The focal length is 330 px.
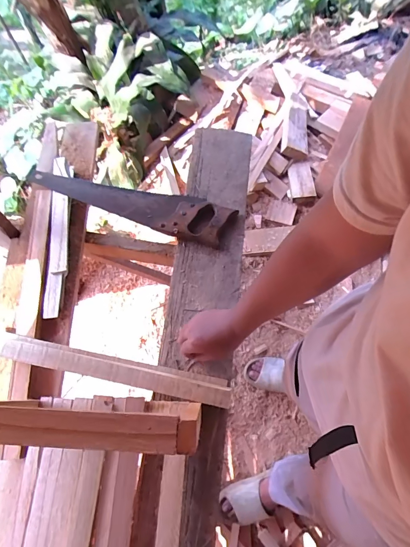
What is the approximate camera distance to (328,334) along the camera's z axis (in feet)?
1.590

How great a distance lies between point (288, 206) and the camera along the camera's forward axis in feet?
4.743

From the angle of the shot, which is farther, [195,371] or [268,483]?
[268,483]

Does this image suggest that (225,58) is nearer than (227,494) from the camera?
No

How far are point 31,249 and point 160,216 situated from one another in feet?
0.992

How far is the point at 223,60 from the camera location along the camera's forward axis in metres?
2.425

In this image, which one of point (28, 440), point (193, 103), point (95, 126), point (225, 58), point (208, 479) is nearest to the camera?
point (28, 440)

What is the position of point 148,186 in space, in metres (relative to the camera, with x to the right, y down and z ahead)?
(-0.256, -0.391, 1.498)

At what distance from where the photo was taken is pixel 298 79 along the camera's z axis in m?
1.832

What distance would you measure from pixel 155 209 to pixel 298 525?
1.102m

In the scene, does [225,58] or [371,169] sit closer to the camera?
[371,169]

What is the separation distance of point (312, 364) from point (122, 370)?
362mm

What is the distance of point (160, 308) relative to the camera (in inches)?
48.49

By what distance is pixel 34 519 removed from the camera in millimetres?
566

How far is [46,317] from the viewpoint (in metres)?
0.716

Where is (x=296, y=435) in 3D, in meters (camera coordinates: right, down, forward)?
(0.329, 0.583, 1.198)

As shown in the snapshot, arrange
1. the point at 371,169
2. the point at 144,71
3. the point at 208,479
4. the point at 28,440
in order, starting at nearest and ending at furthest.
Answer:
the point at 371,169
the point at 28,440
the point at 208,479
the point at 144,71

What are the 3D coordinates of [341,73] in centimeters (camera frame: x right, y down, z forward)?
(80.3, -117.3, 195.4)

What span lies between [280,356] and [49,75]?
1.633 metres

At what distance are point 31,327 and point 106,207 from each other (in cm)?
31.3

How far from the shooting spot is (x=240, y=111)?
158.5 centimetres

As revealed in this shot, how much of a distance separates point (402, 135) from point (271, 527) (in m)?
1.259

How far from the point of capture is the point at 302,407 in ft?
1.955
